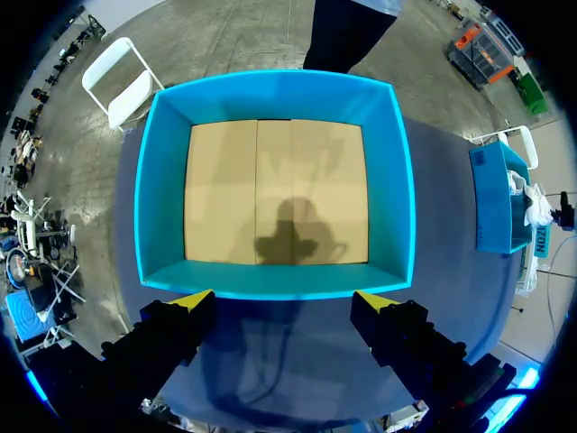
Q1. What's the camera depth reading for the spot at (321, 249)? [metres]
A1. about 0.340 meters

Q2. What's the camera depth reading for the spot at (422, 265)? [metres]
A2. about 0.347 meters

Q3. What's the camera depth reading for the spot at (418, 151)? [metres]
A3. about 0.347 meters

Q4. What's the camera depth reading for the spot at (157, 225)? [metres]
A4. about 0.249 meters

